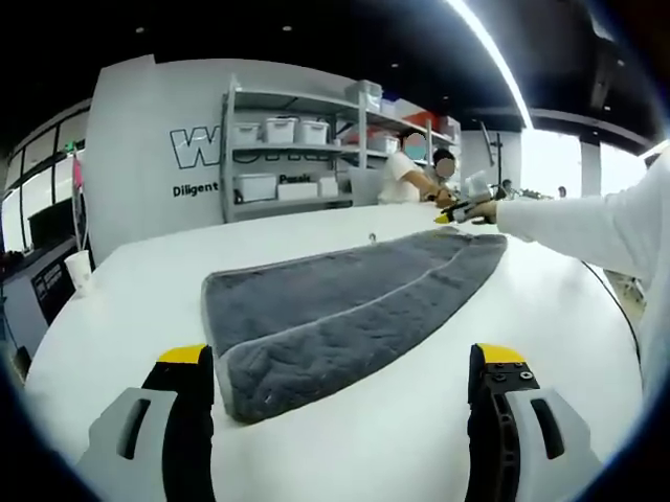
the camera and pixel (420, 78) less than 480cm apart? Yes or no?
Yes
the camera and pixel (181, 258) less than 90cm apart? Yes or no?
Yes
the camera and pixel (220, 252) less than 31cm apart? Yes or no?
No
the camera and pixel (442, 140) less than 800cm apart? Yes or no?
Yes
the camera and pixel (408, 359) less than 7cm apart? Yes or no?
No
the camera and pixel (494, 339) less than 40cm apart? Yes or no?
Yes
